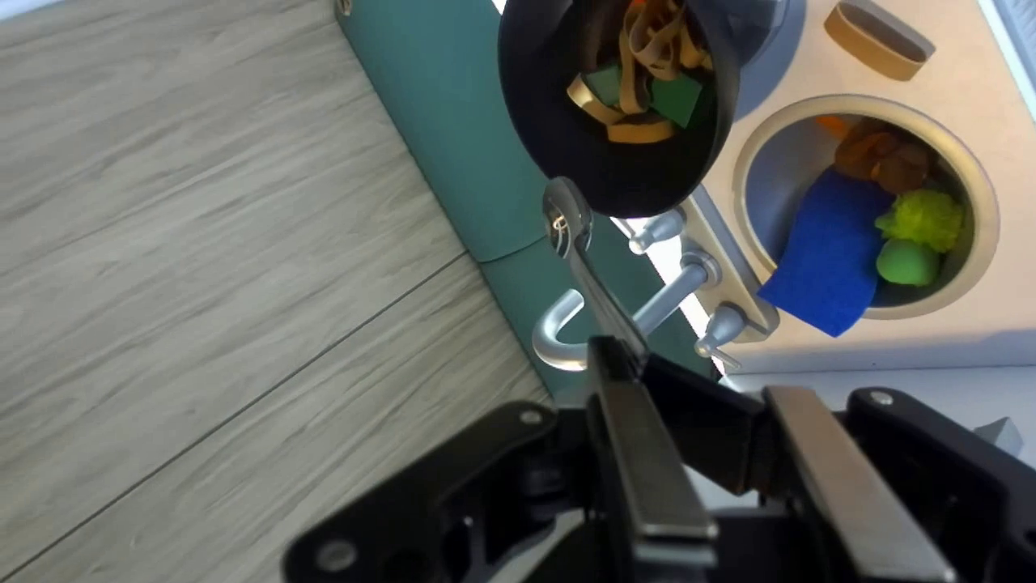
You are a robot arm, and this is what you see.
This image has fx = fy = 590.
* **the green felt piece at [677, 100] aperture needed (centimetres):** 3.3
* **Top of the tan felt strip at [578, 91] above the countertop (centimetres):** 6.3
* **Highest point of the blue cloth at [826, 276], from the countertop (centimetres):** 2.6
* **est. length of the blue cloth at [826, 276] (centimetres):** 10.6
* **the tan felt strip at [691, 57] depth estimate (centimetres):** 34.4
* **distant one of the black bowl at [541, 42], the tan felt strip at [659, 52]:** black bowl
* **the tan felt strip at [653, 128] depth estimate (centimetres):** 41.1
